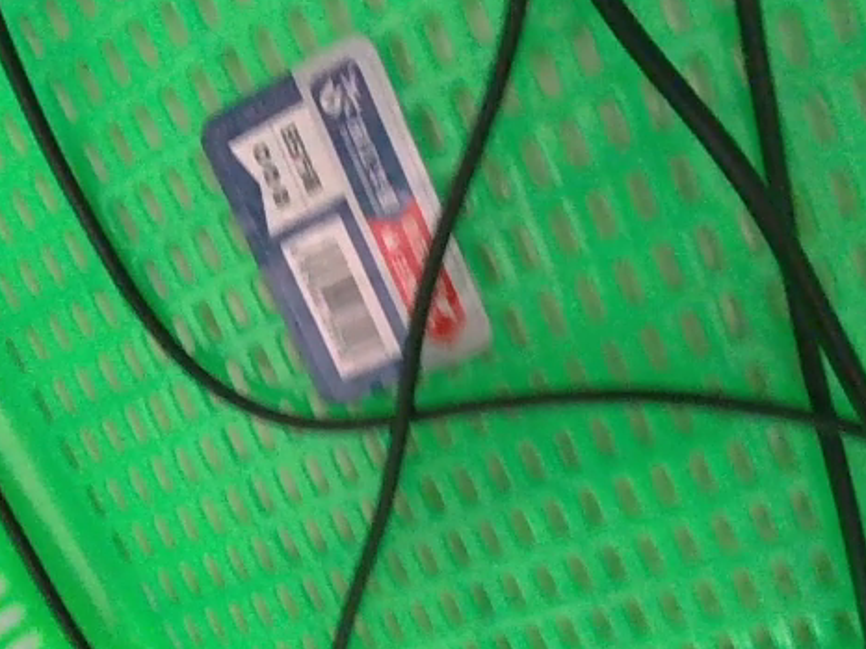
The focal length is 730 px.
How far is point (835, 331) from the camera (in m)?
0.107
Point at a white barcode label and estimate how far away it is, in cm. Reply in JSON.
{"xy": [320, 255], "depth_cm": 12.8}
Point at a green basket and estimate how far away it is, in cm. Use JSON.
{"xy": [655, 540], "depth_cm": 13.0}
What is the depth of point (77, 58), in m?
0.128
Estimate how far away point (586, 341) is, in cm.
12.2
